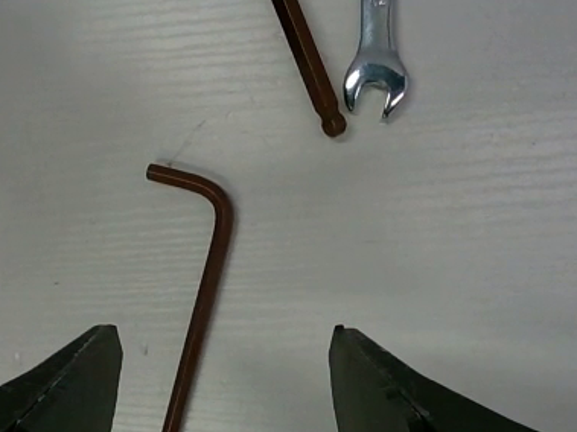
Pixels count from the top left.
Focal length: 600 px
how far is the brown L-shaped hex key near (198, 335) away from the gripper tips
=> 63 mm
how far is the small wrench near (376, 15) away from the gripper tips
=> 117 mm
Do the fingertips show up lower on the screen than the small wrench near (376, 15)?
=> yes
